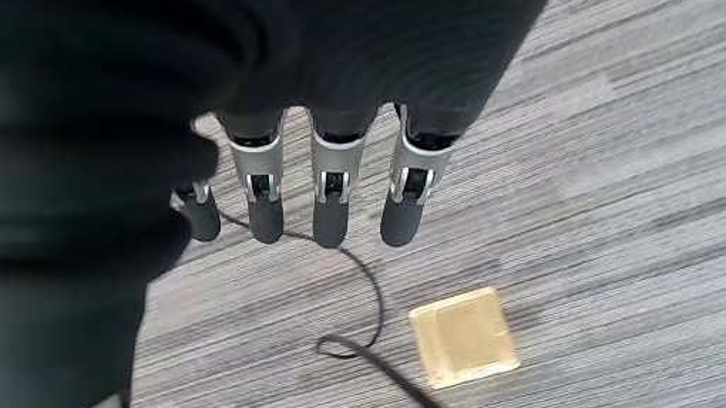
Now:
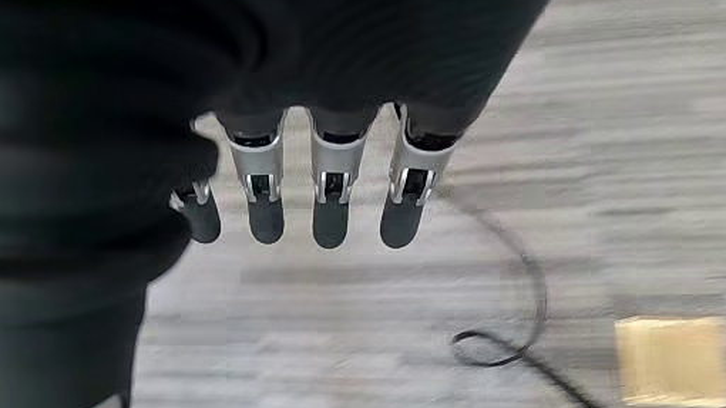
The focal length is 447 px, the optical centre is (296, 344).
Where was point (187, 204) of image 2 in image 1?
on the gripper
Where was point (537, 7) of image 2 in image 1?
on the gripper
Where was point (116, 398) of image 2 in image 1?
on the gripper
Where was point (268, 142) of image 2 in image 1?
on the gripper
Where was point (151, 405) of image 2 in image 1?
out of view
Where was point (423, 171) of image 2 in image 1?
on the gripper
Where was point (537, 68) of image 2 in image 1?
hidden
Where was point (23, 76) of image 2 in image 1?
on the gripper
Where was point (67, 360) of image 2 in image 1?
on the gripper
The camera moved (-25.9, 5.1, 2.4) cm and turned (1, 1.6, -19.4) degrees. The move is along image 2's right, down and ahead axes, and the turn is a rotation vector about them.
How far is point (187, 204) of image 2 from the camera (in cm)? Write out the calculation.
Match in image 1: it moves with the camera, so can't triangulate
Depth ≈ 12.8 cm
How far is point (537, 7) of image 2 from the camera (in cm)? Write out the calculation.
Match in image 1: it moves with the camera, so can't triangulate
Depth ≈ 6.9 cm
